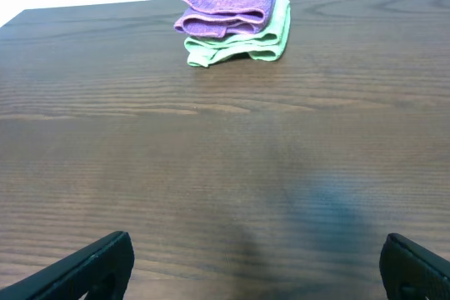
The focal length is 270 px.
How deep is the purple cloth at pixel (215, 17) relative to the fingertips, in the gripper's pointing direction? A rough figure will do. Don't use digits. Thirty-one centimetres
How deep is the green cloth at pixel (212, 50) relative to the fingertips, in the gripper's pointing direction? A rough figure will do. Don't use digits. Thirty-two centimetres
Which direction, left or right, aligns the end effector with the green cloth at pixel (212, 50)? Left
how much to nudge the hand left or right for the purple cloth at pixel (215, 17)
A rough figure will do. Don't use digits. Left five centimetres
